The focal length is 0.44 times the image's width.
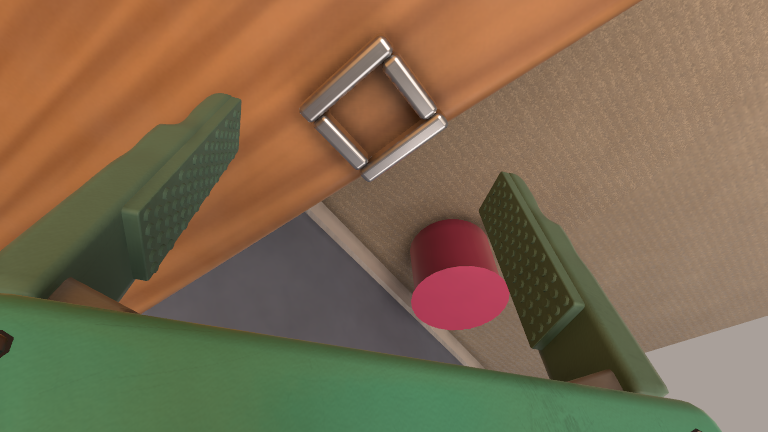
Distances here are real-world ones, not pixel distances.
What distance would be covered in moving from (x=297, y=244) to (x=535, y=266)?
3.213ft

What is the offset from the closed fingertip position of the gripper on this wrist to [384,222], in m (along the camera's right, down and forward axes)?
(0.006, 0.046, 1.152)

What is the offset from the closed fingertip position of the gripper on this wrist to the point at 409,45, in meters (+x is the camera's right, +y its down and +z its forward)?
(0.017, -0.059, 0.024)

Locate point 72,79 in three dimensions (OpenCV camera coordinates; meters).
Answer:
(-0.157, -0.069, 0.179)

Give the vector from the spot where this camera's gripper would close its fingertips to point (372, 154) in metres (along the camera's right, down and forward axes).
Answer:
(-0.002, -0.013, 0.059)

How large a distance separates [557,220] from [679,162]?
40.3 cm

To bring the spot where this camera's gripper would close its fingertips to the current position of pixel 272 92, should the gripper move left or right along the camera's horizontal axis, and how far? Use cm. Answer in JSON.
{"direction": "left", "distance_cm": 5.3}

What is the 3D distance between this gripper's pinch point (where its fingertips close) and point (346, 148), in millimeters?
45

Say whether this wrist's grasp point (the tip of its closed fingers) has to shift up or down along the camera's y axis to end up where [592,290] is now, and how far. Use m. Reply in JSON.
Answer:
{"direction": "down", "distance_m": 0.043}

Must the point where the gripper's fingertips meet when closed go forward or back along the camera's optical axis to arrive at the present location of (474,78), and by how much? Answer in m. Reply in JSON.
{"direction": "forward", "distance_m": 0.033}

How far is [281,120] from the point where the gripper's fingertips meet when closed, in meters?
0.075

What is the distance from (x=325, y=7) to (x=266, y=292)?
783mm

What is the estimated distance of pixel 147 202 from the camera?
3.00 inches

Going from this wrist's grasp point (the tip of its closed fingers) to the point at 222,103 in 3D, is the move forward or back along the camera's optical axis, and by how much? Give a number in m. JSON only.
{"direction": "back", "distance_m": 0.025}

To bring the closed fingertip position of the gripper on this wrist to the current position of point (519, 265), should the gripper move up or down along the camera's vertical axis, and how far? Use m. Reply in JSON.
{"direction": "down", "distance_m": 0.039}

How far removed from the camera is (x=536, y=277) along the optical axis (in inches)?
4.30

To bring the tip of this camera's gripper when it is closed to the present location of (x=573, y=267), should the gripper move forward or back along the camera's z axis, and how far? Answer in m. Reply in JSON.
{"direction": "back", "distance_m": 0.040}

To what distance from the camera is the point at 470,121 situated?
1065 mm

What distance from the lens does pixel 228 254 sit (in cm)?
25.2

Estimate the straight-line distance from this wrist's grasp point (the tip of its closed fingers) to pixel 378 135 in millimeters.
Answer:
57
